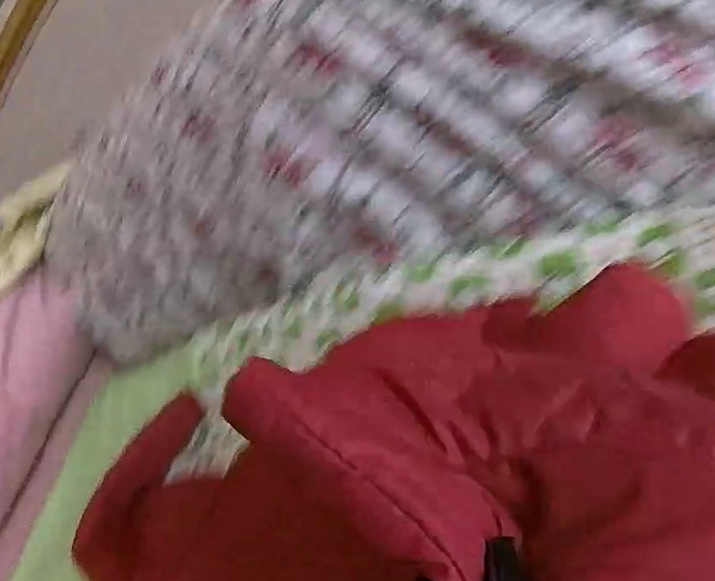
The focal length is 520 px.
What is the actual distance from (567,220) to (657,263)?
8.4 centimetres

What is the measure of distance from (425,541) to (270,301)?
0.517 m

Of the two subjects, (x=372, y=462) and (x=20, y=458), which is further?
(x=20, y=458)

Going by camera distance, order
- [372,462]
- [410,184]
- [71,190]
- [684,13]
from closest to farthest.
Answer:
[372,462] < [684,13] < [410,184] < [71,190]

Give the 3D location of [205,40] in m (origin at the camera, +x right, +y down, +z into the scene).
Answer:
(-0.157, -0.252, 0.459)

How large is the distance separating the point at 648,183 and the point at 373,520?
36.4 centimetres

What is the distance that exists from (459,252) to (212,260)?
287mm

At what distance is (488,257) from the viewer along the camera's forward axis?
439 mm

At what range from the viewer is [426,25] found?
1.207 ft

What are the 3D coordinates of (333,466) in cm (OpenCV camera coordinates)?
(-0.5, 3.4, 9.9)

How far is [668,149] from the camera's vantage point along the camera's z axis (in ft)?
1.085

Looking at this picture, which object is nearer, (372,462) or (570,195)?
(372,462)

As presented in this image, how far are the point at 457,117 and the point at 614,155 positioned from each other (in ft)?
0.405

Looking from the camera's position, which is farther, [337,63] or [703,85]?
[337,63]

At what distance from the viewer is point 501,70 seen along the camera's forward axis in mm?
360

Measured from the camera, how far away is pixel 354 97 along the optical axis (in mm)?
414

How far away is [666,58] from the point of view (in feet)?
0.995

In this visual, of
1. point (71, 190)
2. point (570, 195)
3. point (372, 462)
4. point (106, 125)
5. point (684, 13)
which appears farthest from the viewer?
point (71, 190)

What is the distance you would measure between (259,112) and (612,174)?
11.98 inches

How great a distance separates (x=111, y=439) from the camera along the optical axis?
74.2cm

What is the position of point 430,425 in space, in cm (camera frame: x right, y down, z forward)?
(2.3, 4.2, 15.7)

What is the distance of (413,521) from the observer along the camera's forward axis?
0.291ft

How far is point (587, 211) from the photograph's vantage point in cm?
38.8
